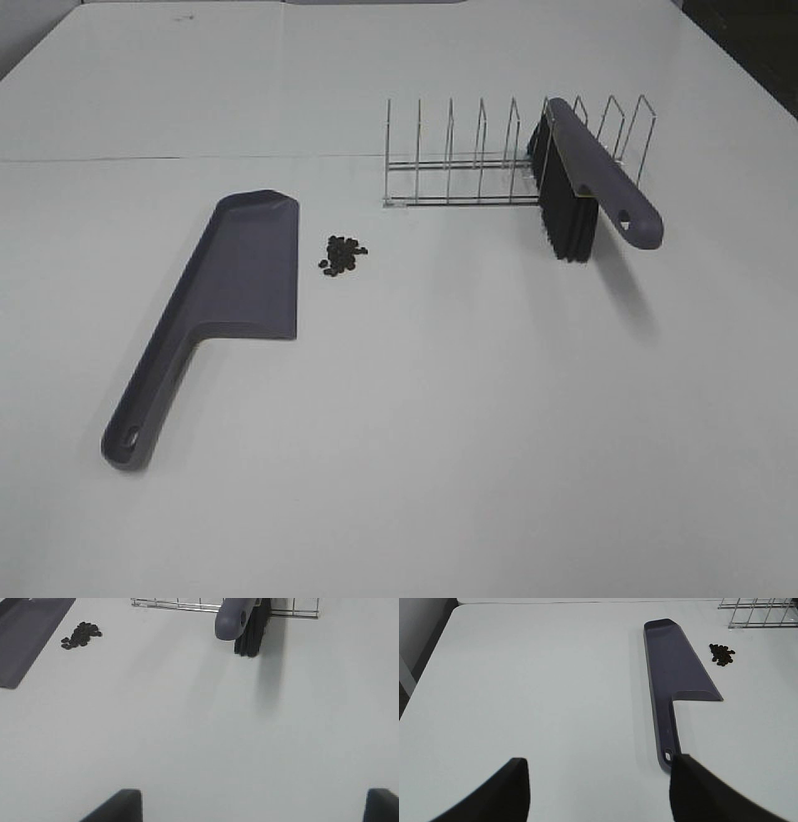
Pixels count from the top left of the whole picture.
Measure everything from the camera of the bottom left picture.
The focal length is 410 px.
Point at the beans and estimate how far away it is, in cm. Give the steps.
Pixel: (82, 635)
Endpoints: (62, 647), (96, 626)
Size in pixels = √((96 - 62)² + (647 - 626)²) = 40 px
True size ≈ 6.0 cm
Distance from the camera = focal length · true size / size in pixels = 410 · 6.0 / 40 = 61.5 cm
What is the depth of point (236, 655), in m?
0.57
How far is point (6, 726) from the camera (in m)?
0.48
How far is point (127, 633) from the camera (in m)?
0.61
